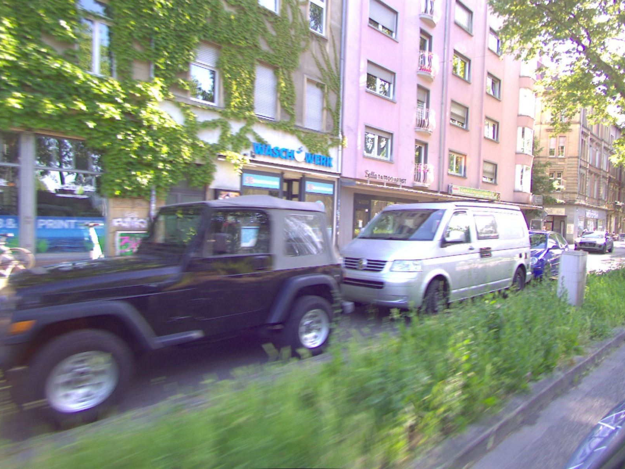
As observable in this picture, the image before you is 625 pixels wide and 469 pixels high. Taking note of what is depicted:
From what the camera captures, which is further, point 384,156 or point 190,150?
point 384,156

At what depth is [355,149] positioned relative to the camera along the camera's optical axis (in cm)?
1705

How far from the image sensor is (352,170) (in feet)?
55.8

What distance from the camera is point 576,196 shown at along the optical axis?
136 ft

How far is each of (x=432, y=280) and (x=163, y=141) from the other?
8.75 metres

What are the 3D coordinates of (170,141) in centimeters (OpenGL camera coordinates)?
(-420, 264, -1132)

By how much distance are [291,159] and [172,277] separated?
11793mm

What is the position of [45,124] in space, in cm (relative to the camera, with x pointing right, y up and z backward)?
(-648, 257, -915)

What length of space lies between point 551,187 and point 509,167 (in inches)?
472

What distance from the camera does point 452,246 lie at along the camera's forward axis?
257 inches

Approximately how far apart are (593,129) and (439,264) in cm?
4945

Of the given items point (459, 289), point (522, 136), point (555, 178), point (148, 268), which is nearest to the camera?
point (148, 268)

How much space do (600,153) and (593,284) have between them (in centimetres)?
5104

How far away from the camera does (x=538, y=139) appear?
37.1 m

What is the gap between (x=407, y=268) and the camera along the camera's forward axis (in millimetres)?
6075

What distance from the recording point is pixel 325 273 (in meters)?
4.54

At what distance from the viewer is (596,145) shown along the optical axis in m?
46.2

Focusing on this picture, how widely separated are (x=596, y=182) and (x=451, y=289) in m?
51.6

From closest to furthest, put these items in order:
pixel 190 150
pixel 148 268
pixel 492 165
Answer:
pixel 148 268 < pixel 190 150 < pixel 492 165

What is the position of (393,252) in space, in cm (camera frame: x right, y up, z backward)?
(127, -28, -616)

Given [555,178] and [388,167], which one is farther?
[555,178]

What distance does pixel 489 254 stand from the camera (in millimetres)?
7301

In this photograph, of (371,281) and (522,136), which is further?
(522,136)
